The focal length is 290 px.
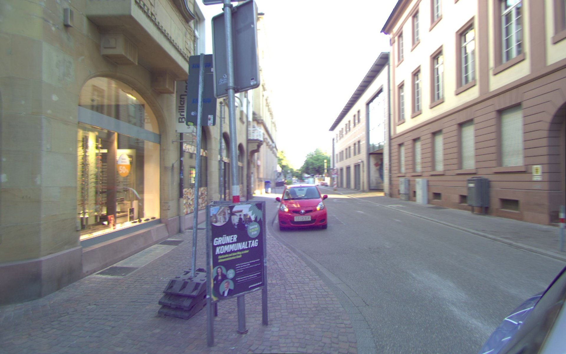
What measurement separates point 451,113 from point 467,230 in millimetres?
7929

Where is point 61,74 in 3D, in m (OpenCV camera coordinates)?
(-3.04, -1.33, 4.08)

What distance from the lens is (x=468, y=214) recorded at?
1194 centimetres

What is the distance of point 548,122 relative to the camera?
30.3 feet

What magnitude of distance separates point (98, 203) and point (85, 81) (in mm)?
2142

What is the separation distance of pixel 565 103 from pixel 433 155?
8200 millimetres

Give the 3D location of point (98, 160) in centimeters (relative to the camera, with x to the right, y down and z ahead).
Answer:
(-341, -23, 552)

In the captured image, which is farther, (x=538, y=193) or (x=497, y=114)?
(x=497, y=114)

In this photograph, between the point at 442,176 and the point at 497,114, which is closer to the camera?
the point at 497,114

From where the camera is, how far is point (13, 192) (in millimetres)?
3576

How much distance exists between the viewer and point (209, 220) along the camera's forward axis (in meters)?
10.7

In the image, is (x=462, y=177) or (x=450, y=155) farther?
(x=450, y=155)

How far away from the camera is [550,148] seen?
9200 millimetres

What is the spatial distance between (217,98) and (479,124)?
13.3 meters

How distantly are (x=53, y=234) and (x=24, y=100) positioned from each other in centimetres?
551

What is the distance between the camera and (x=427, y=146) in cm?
1766

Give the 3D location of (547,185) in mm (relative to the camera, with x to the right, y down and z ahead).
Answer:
(8532, 382, 9297)

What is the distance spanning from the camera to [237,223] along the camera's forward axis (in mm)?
9870

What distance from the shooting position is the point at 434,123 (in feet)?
54.8

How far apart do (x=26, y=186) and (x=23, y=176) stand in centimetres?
13

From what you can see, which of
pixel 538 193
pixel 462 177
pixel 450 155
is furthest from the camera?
pixel 450 155

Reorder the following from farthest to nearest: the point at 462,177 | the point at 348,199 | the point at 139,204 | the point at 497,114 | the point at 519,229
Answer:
the point at 348,199
the point at 462,177
the point at 497,114
the point at 519,229
the point at 139,204

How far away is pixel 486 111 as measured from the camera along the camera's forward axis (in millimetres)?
12161
